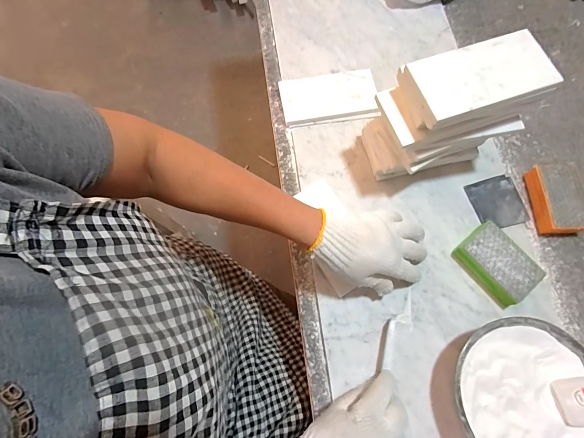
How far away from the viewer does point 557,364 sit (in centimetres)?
38.5

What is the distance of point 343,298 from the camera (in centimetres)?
44.3

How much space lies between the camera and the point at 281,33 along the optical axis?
22.74 inches

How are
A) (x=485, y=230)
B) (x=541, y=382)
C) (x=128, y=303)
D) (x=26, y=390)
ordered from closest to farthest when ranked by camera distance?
1. (x=26, y=390)
2. (x=128, y=303)
3. (x=541, y=382)
4. (x=485, y=230)

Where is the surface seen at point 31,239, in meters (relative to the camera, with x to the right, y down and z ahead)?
(-0.138, 0.011, 0.178)

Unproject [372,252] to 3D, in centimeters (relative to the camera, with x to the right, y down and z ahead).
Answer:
(8.8, 3.6, 37.0)

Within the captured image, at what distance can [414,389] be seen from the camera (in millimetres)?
409

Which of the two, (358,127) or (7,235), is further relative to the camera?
(358,127)

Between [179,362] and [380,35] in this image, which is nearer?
[179,362]

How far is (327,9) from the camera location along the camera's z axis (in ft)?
1.964

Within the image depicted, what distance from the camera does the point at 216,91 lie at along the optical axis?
151.0 centimetres

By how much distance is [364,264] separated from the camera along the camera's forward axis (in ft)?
1.209

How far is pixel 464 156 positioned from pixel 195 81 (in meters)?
1.362

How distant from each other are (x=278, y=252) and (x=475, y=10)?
3.082ft

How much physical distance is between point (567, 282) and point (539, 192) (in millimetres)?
129

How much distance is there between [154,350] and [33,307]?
6.5 cm

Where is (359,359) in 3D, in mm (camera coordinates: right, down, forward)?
(85, 176, 420)

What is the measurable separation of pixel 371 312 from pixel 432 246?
127 millimetres

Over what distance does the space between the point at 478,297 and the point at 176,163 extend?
0.413 m

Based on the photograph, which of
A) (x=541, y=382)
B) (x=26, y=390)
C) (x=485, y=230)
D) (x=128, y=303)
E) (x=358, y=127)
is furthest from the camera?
(x=358, y=127)

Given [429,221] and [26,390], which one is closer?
[26,390]

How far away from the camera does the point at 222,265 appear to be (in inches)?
23.47

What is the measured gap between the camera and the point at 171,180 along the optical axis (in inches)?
13.50
